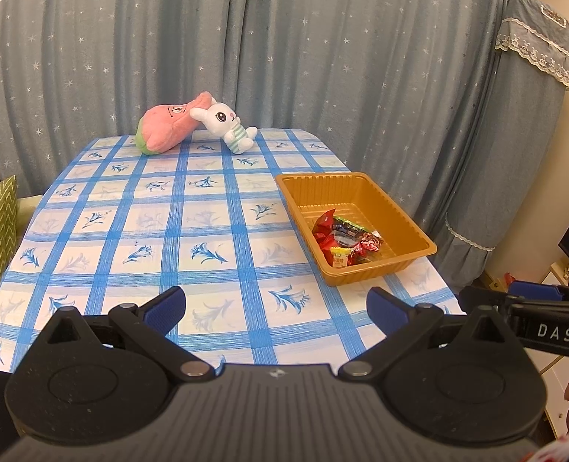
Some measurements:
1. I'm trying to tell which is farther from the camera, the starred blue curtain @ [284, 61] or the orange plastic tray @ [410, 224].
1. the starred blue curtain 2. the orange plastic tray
1
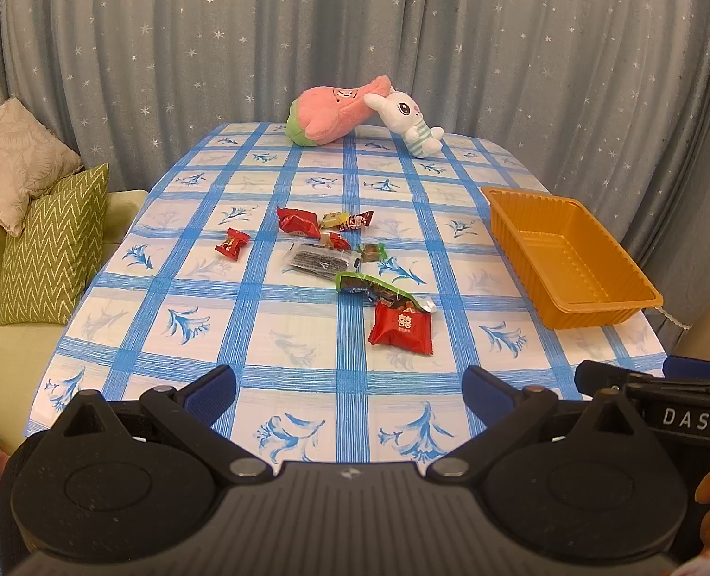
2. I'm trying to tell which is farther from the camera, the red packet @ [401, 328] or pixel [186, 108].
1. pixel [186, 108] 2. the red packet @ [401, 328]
1
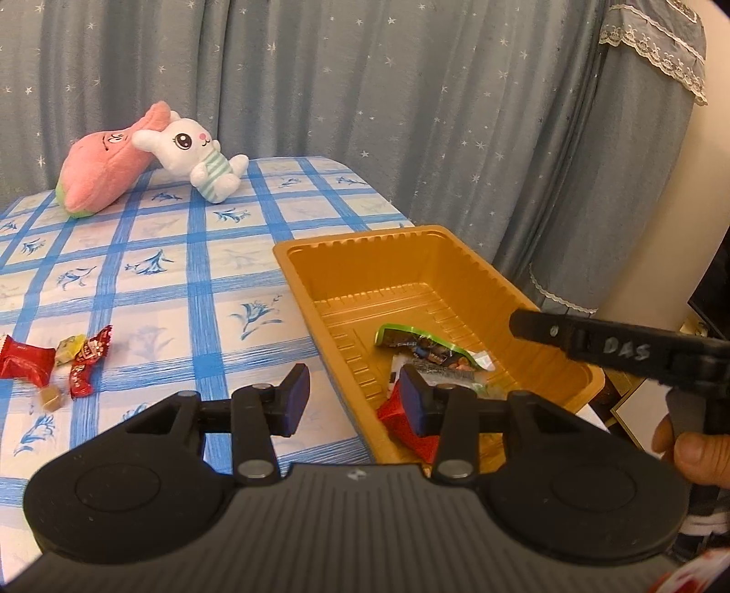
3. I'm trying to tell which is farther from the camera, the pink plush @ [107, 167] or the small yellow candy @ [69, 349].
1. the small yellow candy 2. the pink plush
2
